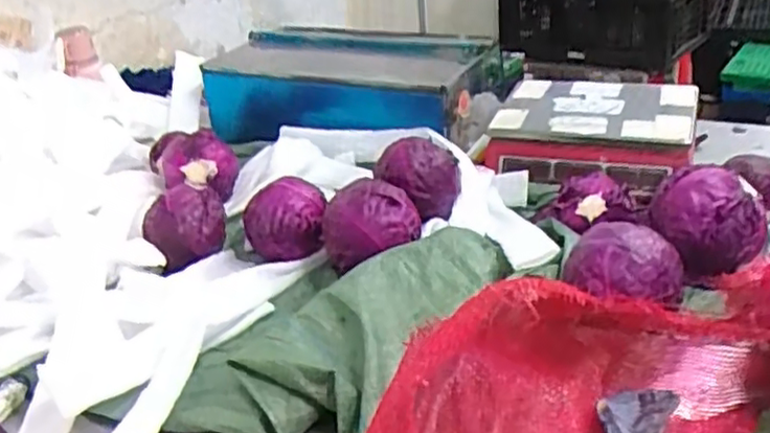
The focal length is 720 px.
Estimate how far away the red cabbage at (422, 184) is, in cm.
107.2
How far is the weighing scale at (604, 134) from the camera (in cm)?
115.2
